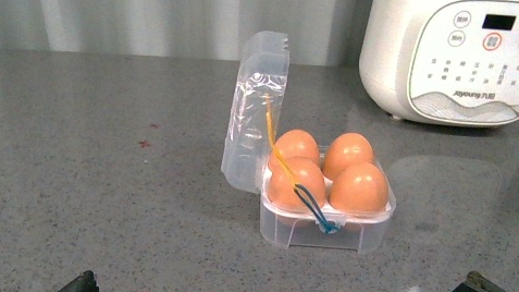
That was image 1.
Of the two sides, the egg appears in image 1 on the right.
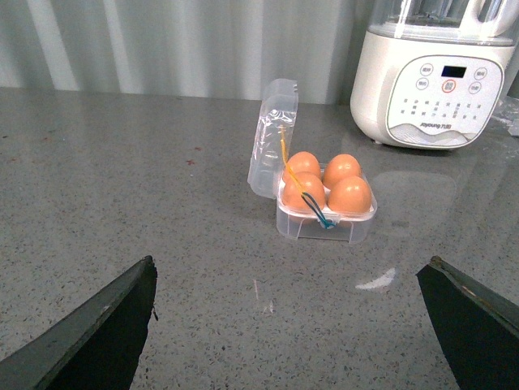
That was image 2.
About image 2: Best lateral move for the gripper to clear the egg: left.
